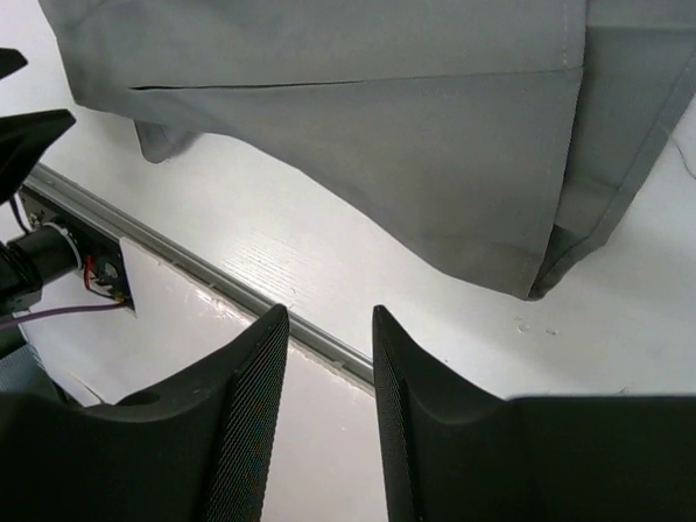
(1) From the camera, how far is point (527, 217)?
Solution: 22.8 cm
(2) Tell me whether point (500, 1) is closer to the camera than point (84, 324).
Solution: yes
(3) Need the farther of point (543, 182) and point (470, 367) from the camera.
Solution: point (470, 367)
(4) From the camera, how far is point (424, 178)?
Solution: 24.0 cm
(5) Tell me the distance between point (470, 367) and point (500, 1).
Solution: 22.3 cm
